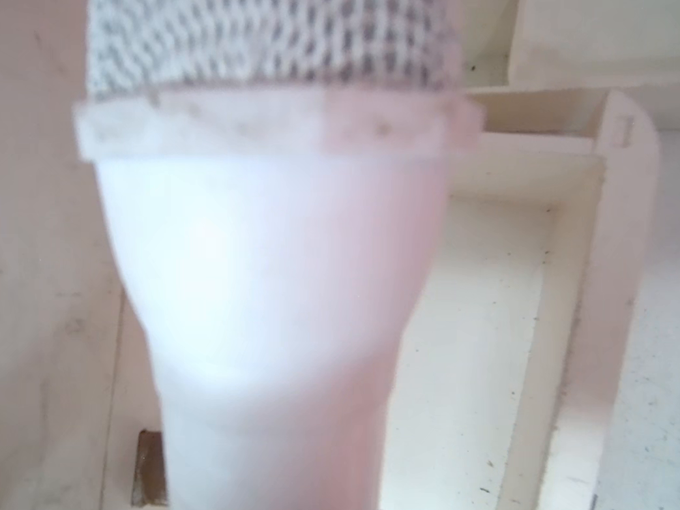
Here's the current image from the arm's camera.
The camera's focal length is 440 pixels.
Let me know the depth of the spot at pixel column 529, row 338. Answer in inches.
approximately 8.7 in
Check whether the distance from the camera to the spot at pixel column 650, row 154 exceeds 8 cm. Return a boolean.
true
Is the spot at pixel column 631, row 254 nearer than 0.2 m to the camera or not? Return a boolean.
true
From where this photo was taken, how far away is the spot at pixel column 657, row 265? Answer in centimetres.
approximately 21.4 cm
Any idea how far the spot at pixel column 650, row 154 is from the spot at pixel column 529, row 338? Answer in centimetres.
approximately 9.6 cm
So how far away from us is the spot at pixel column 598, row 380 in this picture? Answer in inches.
approximately 5.7 in
